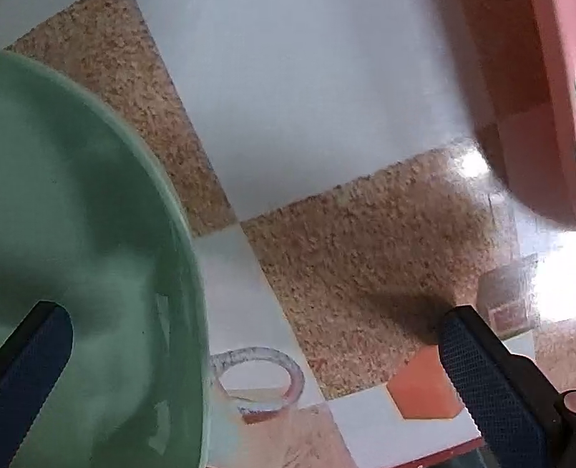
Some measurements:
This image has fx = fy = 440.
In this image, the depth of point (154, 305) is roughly 12.0 cm.
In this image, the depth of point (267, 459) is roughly 15.4 cm.
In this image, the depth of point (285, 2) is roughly 8.9 cm.
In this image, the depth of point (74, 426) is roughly 14.2 cm.
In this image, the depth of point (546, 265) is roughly 11.9 cm.
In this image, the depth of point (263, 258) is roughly 11.6 cm.
